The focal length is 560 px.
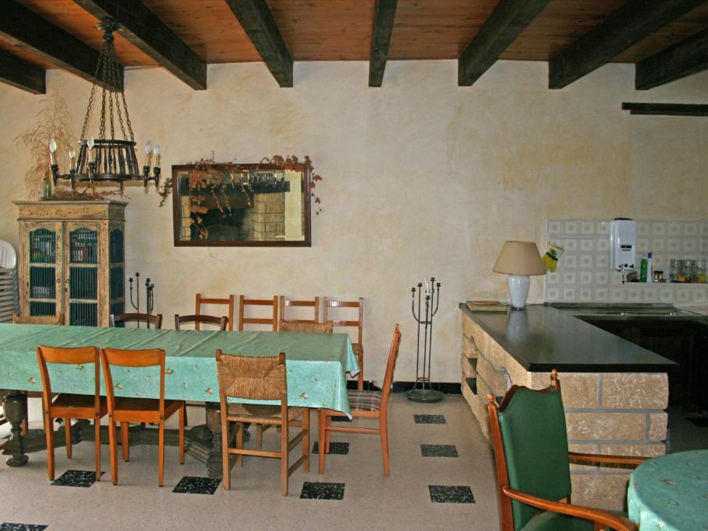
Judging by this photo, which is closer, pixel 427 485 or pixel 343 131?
pixel 427 485

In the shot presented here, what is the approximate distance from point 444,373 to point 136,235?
10.2 ft

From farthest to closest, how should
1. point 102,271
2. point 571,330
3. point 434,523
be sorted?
point 102,271, point 571,330, point 434,523

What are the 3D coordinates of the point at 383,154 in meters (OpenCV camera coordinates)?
(0.26, -0.97, 4.92)

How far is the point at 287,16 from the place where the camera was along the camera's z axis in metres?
3.86

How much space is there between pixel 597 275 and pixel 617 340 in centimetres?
173

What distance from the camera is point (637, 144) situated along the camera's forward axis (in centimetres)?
494

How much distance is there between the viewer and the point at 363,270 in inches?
197

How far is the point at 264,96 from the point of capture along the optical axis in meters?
4.97

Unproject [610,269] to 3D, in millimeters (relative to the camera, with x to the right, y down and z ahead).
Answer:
(2224, 33, 4944)

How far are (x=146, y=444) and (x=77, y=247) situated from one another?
2222mm

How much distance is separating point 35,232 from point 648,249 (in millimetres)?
5416

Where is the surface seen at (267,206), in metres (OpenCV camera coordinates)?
(-0.78, -0.53, 5.02)

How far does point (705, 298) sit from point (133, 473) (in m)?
4.71

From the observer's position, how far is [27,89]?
497cm

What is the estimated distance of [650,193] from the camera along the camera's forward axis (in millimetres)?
4963

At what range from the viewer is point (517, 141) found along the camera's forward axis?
16.1 feet

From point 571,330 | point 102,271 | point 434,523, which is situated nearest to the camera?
point 434,523

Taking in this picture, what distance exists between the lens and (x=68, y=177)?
3165 millimetres

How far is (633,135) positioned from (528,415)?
3870mm

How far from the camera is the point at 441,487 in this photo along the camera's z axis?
10.5 ft

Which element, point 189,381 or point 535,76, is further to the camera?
point 535,76

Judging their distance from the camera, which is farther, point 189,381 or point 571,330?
point 571,330
